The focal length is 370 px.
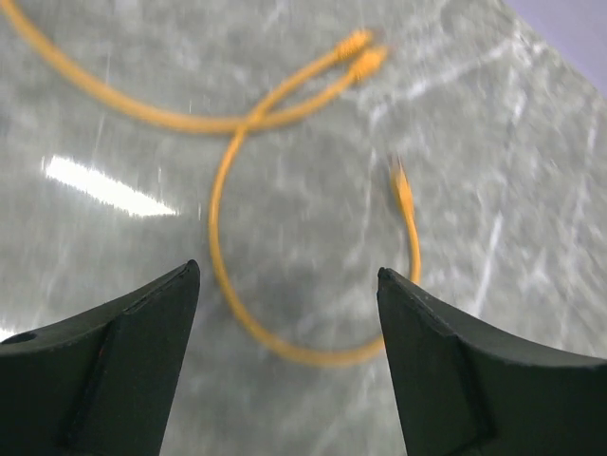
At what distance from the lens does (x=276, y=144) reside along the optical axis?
23.7 cm

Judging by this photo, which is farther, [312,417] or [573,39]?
[573,39]

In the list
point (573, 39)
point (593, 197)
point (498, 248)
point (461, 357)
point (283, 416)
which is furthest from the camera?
point (593, 197)

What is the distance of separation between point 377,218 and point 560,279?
20.3 cm

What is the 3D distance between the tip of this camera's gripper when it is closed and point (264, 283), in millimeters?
88

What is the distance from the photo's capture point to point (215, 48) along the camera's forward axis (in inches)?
8.81

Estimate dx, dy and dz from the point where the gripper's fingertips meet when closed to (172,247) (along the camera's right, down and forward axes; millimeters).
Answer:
(-69, -8, 65)

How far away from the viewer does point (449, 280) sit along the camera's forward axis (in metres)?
0.29

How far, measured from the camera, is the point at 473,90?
11.77 inches

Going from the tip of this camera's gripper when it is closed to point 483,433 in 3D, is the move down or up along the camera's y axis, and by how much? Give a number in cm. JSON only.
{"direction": "down", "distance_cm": 1.9}

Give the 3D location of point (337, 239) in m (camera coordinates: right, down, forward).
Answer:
(0.024, 0.006, 0.253)

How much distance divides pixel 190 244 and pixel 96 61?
112 mm

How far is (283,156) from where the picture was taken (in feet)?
0.78

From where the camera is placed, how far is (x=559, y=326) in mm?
335

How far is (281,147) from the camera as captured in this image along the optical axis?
239 mm

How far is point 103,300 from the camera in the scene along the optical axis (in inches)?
7.93

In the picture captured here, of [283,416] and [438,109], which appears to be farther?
[438,109]

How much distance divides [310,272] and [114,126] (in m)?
0.14

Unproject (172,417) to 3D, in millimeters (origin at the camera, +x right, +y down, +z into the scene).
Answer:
(-76, 108, 214)

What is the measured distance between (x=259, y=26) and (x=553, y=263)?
1.036 feet

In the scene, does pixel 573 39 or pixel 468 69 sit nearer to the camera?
pixel 468 69

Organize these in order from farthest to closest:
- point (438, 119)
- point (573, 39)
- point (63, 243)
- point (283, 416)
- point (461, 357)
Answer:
point (573, 39) → point (438, 119) → point (283, 416) → point (63, 243) → point (461, 357)

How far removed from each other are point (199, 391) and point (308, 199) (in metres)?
0.14

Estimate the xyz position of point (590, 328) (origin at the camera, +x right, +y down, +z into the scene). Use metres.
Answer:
(0.275, 0.093, 0.351)

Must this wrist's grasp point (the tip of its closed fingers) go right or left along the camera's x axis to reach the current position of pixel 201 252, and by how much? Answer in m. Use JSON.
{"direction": "left", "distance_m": 0.054}

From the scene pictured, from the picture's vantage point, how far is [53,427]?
0.07 meters

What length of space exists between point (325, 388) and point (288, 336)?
0.05 metres
